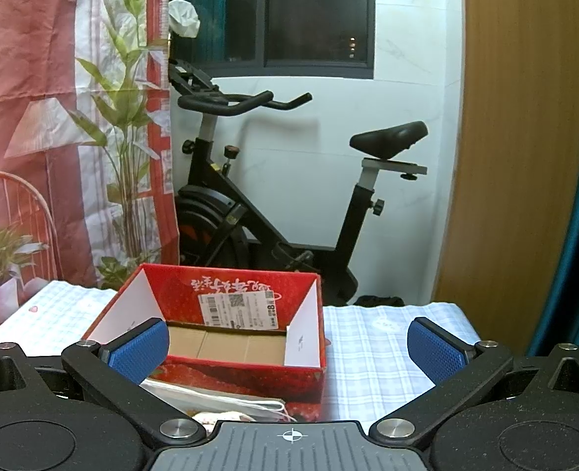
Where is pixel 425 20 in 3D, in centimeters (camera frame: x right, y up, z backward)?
(49.9, 78.7, -112.6)

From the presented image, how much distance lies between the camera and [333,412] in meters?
0.475

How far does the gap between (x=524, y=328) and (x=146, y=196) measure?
114.8 centimetres

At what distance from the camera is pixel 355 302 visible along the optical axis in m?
1.508

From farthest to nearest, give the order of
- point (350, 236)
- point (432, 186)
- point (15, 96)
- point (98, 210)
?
point (432, 186) > point (350, 236) > point (98, 210) > point (15, 96)

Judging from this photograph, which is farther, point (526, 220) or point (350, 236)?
point (350, 236)

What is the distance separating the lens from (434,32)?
3.707 ft

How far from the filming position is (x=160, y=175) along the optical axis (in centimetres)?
115.1

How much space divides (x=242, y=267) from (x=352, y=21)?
1.086 meters

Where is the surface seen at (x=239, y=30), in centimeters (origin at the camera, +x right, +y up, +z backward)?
(-23.0, 94.1, -150.5)

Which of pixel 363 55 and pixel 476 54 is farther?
pixel 363 55

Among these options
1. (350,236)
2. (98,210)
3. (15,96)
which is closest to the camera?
(15,96)

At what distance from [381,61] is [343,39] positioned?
234 millimetres

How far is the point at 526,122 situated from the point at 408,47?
28.21 inches

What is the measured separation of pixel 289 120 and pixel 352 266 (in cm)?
65.2

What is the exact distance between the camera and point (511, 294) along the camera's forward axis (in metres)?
0.761

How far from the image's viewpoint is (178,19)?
54.91 inches

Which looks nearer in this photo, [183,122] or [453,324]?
[453,324]

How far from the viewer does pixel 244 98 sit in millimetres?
1338

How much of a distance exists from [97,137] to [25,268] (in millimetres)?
392

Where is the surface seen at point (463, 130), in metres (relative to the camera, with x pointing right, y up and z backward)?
(0.366, 0.220, -0.694)

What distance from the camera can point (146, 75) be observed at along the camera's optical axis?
988mm

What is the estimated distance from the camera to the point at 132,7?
33.68 inches
